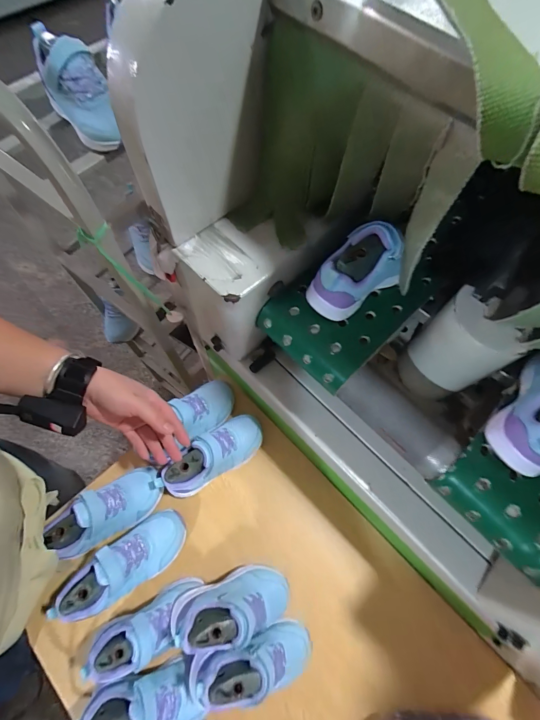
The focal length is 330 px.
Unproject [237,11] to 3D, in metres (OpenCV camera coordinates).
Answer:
(-0.026, -0.279, 0.260)

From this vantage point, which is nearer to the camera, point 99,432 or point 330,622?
point 330,622

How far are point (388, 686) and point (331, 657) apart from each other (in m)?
0.087

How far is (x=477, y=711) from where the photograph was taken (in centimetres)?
45.1

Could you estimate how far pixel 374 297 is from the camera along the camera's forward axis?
1.426ft

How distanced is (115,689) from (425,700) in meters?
0.423

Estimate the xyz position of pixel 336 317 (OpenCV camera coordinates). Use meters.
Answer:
(0.082, -0.052, 0.400)

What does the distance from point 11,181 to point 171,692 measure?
0.742 meters

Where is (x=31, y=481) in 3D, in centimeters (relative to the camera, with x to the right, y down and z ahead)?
(-32.1, 16.4, 43.8)

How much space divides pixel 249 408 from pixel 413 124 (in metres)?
0.467

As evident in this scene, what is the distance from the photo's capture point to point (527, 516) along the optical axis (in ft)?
1.070

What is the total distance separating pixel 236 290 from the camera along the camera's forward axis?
14.31 inches

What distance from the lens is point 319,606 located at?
1.619 feet

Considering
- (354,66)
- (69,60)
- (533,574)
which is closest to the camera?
(354,66)

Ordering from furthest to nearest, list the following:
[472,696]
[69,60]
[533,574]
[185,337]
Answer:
[185,337], [472,696], [69,60], [533,574]

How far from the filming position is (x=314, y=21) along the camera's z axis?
248mm

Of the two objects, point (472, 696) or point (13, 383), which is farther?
point (472, 696)

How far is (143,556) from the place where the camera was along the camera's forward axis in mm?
468

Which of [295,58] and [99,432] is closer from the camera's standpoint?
[295,58]

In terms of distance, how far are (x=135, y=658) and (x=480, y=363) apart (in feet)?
1.809

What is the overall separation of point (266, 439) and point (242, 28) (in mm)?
534

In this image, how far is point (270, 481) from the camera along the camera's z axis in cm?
56.6

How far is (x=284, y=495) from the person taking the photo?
1.837 ft
